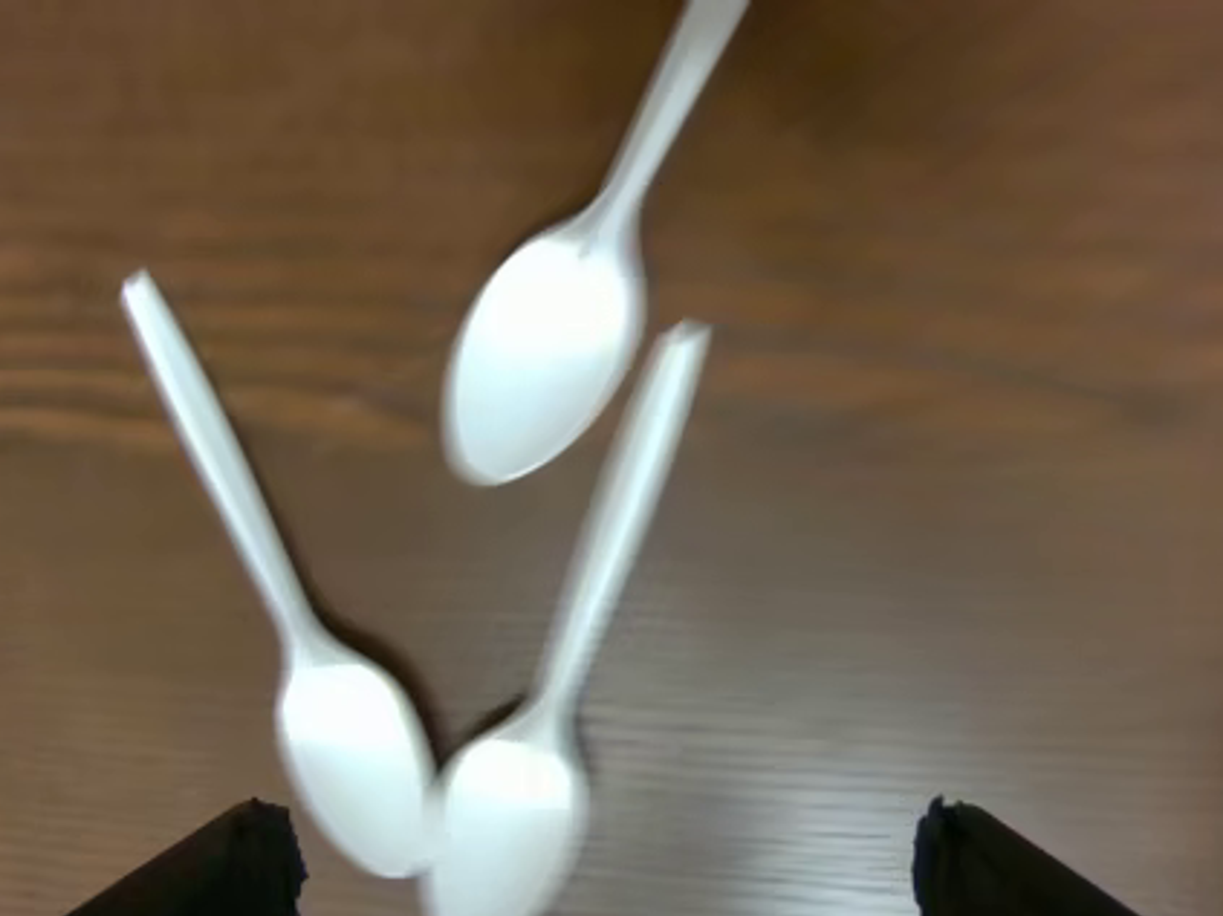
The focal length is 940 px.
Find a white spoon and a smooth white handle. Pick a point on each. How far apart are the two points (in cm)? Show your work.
White spoon: at (348, 726), depth ≈ 24.4 cm
Smooth white handle: at (180, 379), depth ≈ 24.0 cm
Gap in the image plane ≈ 9.9 cm
Depth gap = 24.4 - 24.0 = 0.4 cm
Distance = sqrt(gap in the image plane^2 + depth gap^2) = sqrt(9.9^2 + 0.4^2) = 9.9 cm
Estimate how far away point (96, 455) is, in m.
0.25
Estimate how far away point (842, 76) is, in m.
0.21
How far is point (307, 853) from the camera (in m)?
0.27
